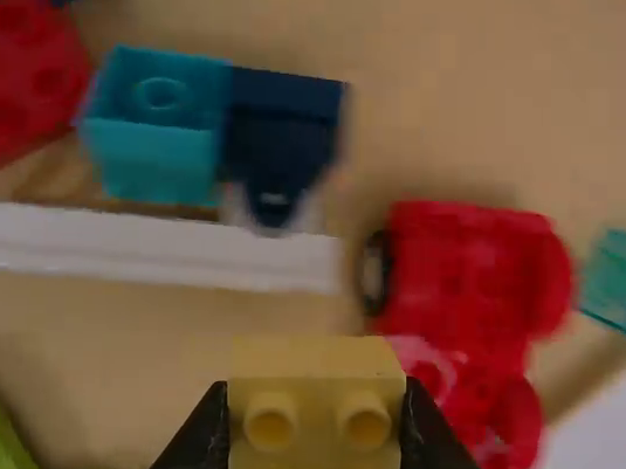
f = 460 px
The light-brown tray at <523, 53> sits 6.2 inches from the camera.
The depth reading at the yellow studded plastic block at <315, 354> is 3.4 inches.
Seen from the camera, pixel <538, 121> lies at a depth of 6.3 inches.
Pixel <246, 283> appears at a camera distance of 4.4 inches.
